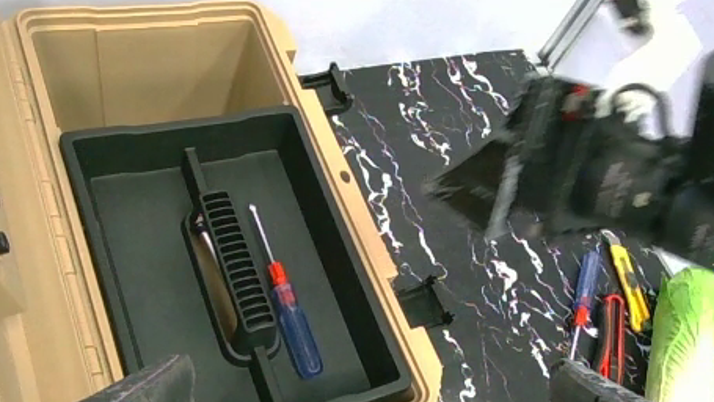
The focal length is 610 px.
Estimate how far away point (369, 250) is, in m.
0.53
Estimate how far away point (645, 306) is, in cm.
82.6
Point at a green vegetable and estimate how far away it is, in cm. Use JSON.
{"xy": [692, 303], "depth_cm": 76.5}
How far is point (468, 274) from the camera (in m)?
0.77
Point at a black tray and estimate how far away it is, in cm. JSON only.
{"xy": [256, 154], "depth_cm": 58.2}
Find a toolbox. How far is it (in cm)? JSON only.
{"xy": [40, 272], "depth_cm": 41.4}
